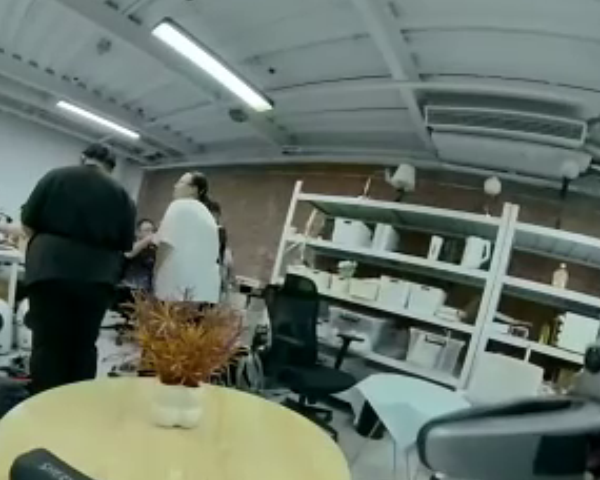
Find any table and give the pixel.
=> 220,453
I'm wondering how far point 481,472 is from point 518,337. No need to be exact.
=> About 8 feet apart.
